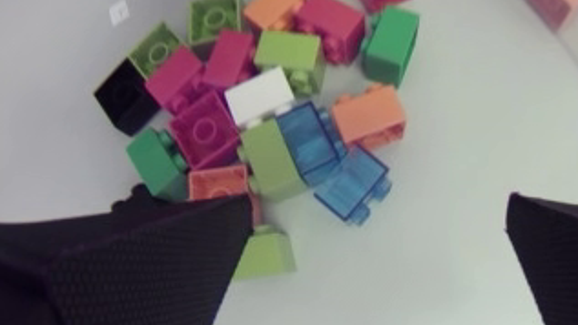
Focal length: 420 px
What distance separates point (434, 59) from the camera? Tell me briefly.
Roughly 22.1 cm.

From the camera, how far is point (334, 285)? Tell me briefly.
Close to 20.5 cm.

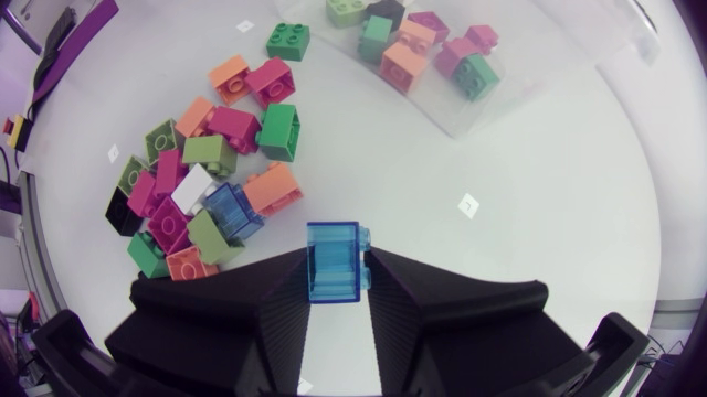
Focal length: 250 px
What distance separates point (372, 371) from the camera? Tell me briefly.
Roughly 15.2 cm.

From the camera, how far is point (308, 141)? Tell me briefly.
Close to 18.9 cm.

